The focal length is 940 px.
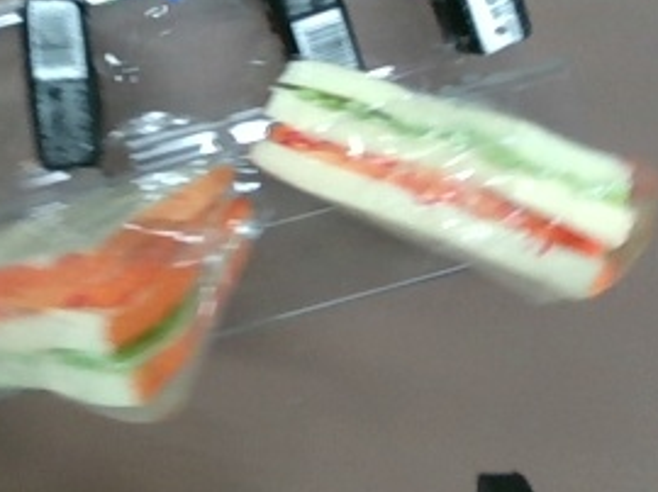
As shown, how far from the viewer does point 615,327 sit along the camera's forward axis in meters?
0.589

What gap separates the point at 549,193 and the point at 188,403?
320mm

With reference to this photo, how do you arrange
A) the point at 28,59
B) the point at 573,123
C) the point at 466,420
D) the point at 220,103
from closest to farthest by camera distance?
the point at 28,59 → the point at 220,103 → the point at 573,123 → the point at 466,420

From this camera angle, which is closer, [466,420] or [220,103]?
[220,103]

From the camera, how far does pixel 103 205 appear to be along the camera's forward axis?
0.342 metres

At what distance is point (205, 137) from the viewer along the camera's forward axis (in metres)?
0.524

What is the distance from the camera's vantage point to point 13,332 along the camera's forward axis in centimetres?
31.9

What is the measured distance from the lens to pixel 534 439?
23.58 inches

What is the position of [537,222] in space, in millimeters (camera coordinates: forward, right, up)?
(305, 66, 8)

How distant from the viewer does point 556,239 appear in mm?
303

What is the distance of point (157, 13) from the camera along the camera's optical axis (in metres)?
0.504

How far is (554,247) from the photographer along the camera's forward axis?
0.995 ft

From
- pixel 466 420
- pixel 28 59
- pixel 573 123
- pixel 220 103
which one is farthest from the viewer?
pixel 466 420

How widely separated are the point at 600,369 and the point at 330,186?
1.032 feet

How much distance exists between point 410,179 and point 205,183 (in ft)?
0.278

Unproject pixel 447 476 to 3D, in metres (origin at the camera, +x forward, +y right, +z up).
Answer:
(0.597, 0.071, -0.140)

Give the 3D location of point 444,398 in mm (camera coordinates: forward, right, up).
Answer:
(584, 69, -91)

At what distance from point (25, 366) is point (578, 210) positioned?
0.192m

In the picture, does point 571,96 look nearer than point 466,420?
Yes

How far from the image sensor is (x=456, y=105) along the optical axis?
336 mm

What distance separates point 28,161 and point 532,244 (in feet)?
1.027

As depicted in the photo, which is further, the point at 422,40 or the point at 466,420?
the point at 466,420

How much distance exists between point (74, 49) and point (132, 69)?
14.0 centimetres
